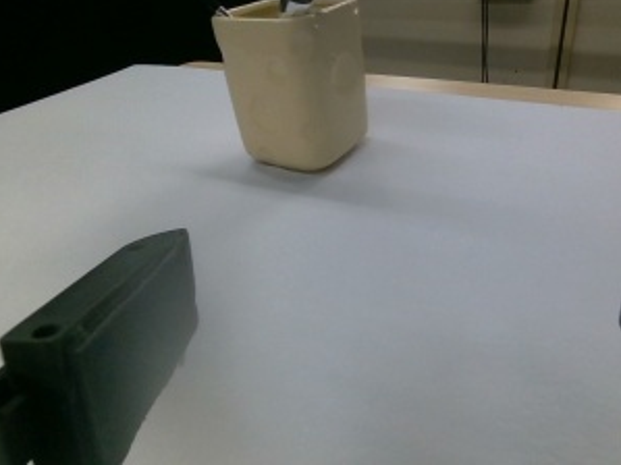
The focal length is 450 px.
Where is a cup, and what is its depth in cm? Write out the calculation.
Location: (291, 55)
Edge pixels: (285, 18), (298, 169)
Size in pixels = sqrt((298 - 285)^2 + (169 - 18)^2) = 152 px
Real size: about 10.2 cm
Distance from the camera = focal length * real size / size in pixels = 450 * 10.2 / 152 = 30.2 cm
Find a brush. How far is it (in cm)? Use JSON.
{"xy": [295, 3], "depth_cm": 26.8}
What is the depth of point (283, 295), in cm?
22.9
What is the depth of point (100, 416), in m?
0.062
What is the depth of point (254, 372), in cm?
19.1
